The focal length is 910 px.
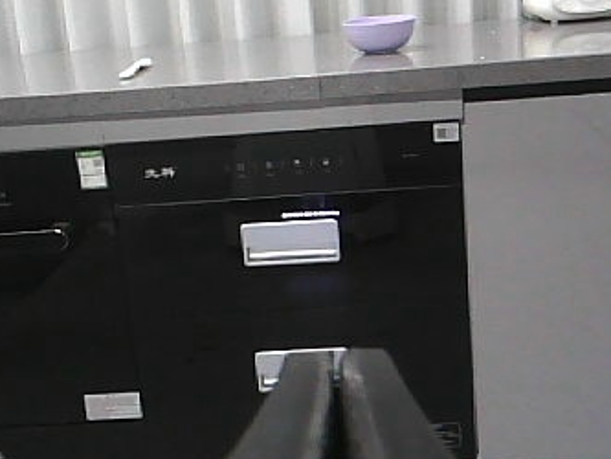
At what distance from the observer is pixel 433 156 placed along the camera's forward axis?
1.450 m

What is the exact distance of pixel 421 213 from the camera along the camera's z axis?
4.924 ft

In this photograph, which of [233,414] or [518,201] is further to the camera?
[233,414]

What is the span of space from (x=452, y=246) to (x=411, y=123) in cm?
22.9

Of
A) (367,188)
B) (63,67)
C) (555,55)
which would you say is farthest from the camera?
(63,67)

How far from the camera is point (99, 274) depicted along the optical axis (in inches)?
61.51

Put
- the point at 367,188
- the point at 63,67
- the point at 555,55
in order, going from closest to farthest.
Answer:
the point at 555,55 < the point at 367,188 < the point at 63,67

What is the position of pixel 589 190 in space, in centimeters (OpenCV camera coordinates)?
(46.3, -6.4, 146.7)

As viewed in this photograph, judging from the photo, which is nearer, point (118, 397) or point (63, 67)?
point (118, 397)

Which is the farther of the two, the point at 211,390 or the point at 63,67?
the point at 63,67

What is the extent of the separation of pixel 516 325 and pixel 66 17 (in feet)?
3.981

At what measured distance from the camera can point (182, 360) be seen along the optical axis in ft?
5.304

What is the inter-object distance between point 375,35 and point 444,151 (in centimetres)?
25.1

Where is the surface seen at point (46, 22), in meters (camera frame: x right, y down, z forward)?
(-0.595, -0.478, 2.110)

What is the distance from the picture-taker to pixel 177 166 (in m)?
1.489

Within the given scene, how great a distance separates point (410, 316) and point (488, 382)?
0.184 m

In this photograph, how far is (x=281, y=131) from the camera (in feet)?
4.818

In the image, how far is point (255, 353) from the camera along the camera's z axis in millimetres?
1601

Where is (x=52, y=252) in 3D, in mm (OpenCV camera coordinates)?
(-423, 38, 1550)

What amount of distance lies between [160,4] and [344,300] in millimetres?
902

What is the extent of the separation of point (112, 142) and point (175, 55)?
0.383 meters

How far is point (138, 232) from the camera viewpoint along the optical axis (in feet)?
5.033

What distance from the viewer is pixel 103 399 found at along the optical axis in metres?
1.654
